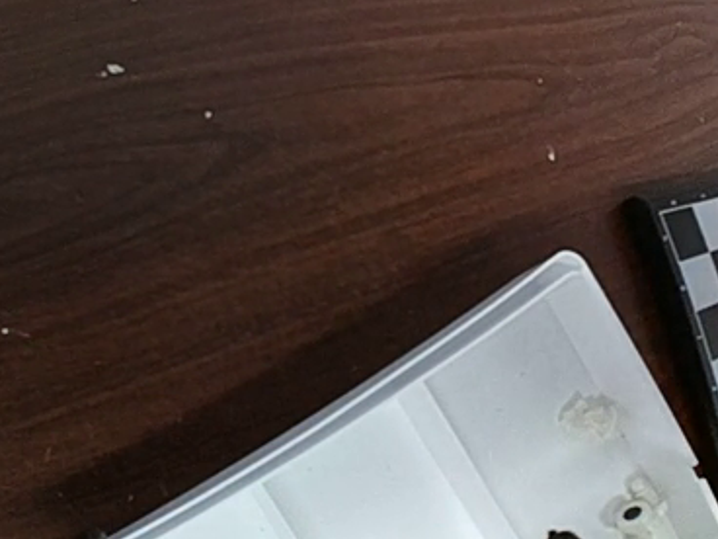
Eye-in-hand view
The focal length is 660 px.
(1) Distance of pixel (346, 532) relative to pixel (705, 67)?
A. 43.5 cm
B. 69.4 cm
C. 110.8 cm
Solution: A
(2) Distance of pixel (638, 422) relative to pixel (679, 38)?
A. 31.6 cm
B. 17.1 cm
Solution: A
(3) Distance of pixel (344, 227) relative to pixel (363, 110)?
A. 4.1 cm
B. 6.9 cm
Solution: B
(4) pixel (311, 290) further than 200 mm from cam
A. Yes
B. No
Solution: A
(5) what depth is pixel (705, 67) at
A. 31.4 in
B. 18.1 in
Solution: B
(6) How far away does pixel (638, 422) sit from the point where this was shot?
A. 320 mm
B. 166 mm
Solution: A
